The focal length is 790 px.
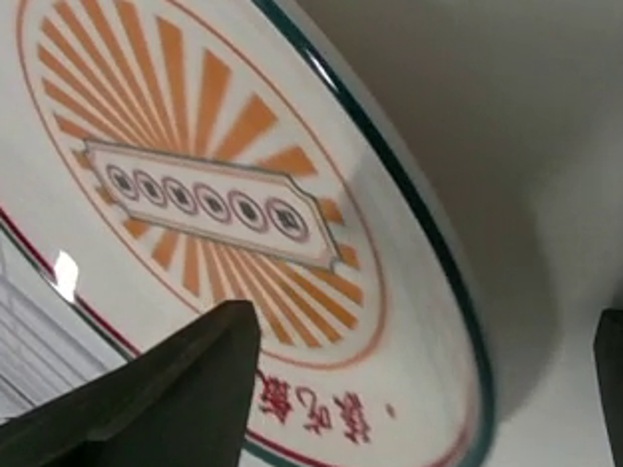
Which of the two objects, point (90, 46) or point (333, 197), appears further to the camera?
point (90, 46)

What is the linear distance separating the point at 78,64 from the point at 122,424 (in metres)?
0.129

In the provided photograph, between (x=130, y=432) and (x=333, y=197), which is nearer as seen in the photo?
(x=130, y=432)

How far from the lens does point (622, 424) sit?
0.122m

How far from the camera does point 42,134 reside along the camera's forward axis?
243 millimetres

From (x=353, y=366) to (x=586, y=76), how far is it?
4.53 inches

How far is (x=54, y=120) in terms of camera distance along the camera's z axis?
23.1 centimetres

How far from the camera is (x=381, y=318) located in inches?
7.18

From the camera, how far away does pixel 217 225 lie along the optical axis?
21.0 centimetres

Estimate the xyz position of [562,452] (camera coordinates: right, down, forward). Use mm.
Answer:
(58, 51, 178)

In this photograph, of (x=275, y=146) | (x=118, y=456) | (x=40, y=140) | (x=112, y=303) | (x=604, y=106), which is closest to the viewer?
(x=118, y=456)

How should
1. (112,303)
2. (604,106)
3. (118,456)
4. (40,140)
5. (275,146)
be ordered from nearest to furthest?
(118,456), (604,106), (275,146), (40,140), (112,303)

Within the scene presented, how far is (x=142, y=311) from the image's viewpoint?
0.277m

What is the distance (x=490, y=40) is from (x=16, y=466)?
0.084 metres

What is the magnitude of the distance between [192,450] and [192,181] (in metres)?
0.103

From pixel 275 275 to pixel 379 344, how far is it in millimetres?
34

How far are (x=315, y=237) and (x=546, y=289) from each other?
0.187 ft

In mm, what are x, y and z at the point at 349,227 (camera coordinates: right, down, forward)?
(8, -1, 169)

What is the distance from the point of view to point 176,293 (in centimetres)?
25.9

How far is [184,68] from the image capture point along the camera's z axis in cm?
17.0

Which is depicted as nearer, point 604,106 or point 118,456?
point 118,456

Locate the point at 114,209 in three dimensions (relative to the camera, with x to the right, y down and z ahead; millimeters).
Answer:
(-58, -7, 247)

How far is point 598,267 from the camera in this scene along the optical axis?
0.433 feet
